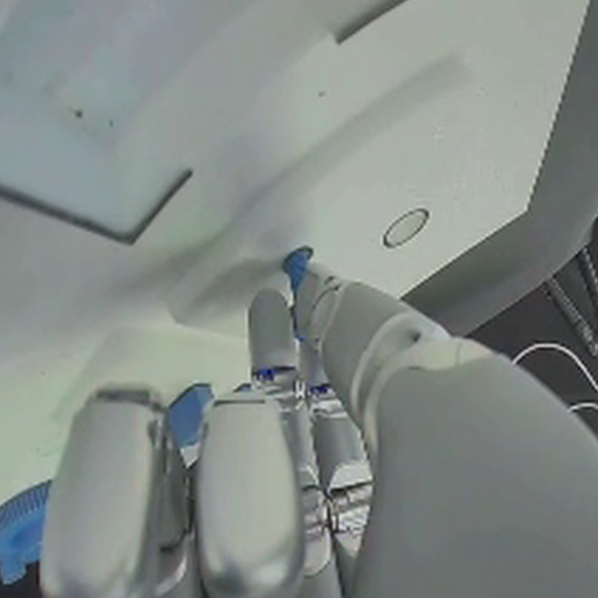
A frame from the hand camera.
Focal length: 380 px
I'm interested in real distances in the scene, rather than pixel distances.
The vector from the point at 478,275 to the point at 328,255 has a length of 22.4 cm.
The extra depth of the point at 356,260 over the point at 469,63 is 6.8 cm.
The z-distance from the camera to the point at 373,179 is 12.9 cm.
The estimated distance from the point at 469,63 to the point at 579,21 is 4.7 cm.
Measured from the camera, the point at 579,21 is 9.9 cm away.
